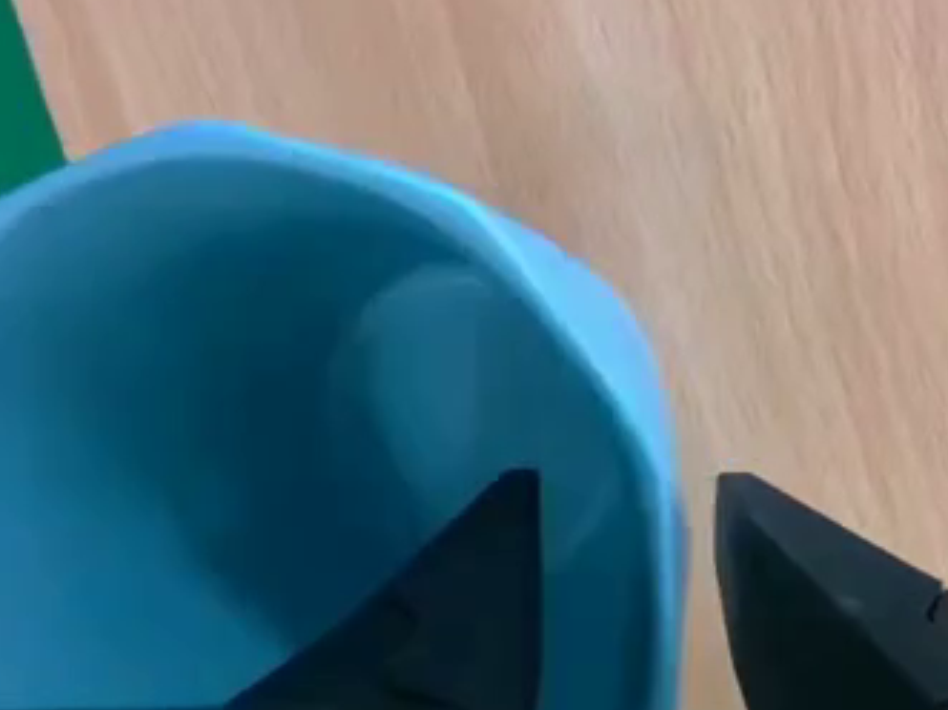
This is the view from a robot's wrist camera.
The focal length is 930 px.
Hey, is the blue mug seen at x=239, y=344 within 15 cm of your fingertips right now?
yes

